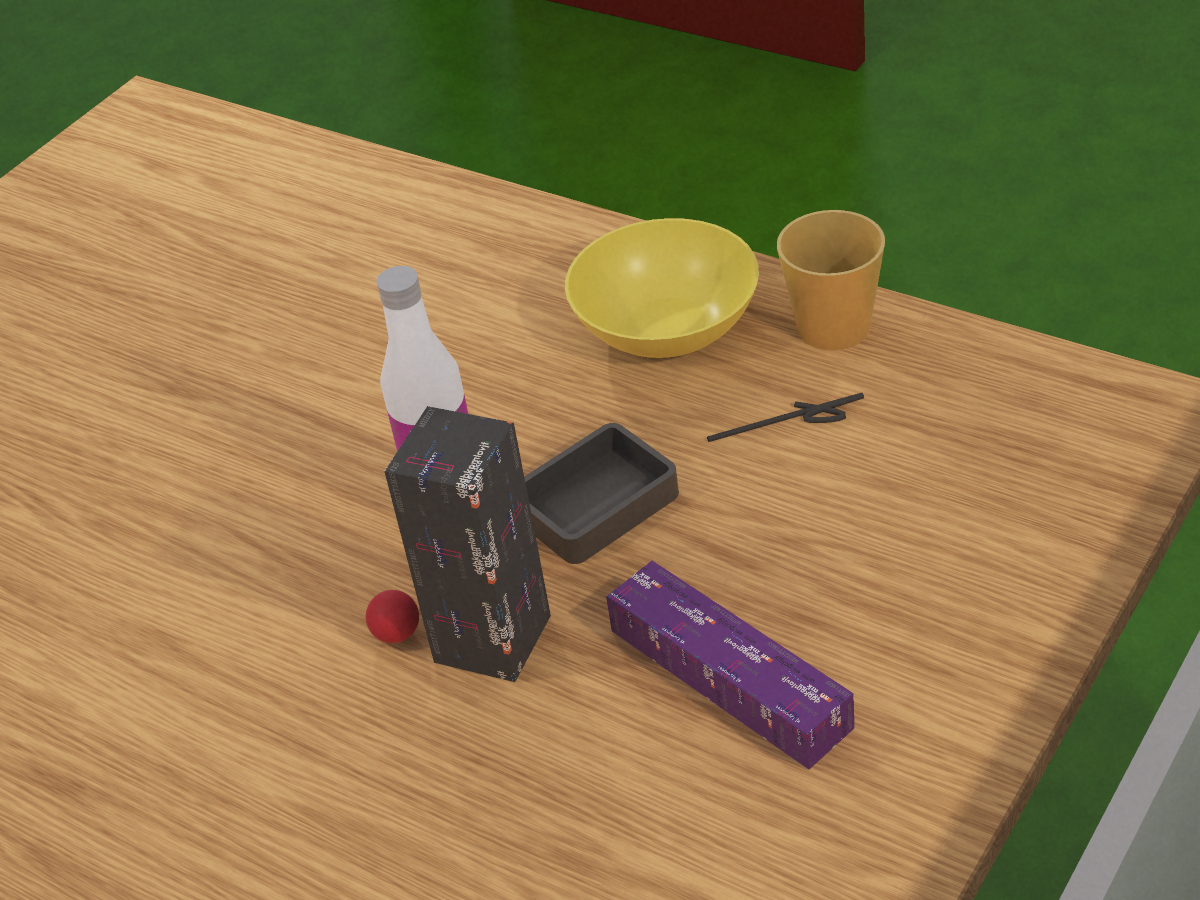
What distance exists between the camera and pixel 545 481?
60.34 inches

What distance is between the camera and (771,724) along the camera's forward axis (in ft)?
4.33

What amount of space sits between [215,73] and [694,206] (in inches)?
37.83

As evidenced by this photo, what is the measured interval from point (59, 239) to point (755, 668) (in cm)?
90.8

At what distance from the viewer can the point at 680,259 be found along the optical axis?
170.8cm

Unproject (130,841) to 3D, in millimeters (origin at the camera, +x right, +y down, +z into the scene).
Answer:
(-325, 271, 1337)

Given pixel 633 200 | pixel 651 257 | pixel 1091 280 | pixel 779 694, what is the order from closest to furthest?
pixel 779 694 < pixel 651 257 < pixel 1091 280 < pixel 633 200

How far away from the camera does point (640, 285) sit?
1.71 metres

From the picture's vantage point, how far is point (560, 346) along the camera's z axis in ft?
5.50

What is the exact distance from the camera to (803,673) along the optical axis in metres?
1.33

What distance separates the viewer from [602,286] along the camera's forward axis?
1.69 meters

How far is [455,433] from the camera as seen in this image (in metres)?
1.31

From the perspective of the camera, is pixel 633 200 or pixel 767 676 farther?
pixel 633 200

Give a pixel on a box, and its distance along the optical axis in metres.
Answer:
(732, 664), 1.341 metres

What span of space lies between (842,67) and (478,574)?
198.3 centimetres

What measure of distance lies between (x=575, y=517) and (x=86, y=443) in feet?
1.46

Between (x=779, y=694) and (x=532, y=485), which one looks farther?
(x=532, y=485)

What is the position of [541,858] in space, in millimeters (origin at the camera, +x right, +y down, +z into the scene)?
(-39, 273, 1288)
